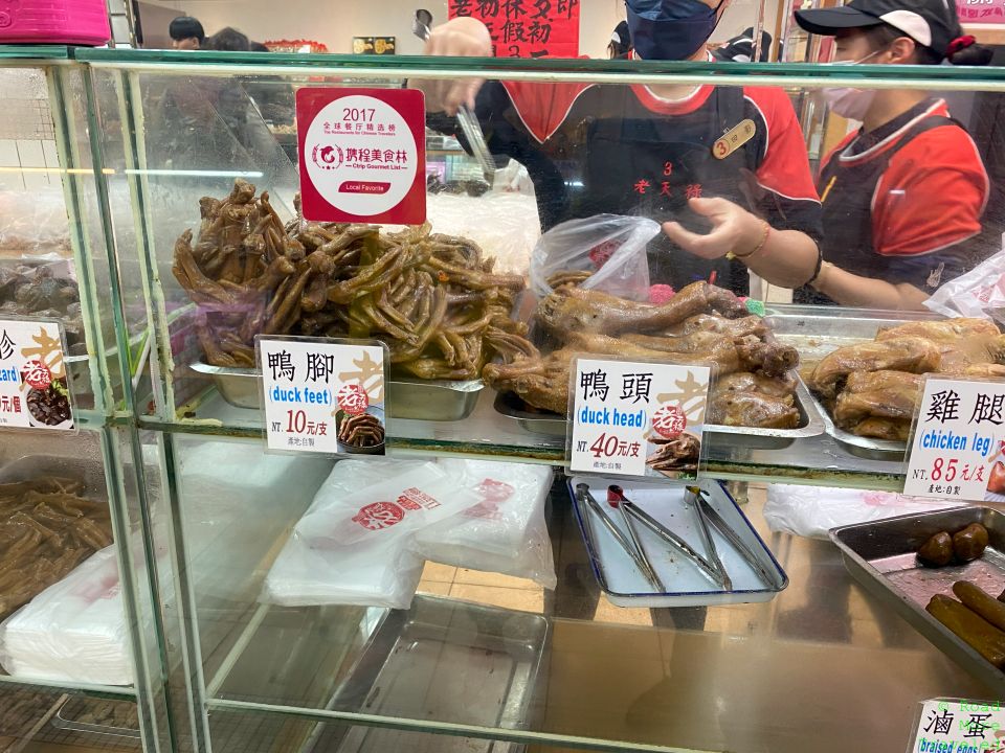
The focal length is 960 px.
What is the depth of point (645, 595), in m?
1.509
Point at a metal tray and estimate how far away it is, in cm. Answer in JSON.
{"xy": [735, 434], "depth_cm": 116.9}
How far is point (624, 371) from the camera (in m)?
1.128
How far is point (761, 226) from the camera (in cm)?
134.7
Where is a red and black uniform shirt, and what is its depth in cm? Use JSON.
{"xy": [654, 160], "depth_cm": 144.0}
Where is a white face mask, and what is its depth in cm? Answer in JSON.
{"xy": [850, 96], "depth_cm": 132.2}
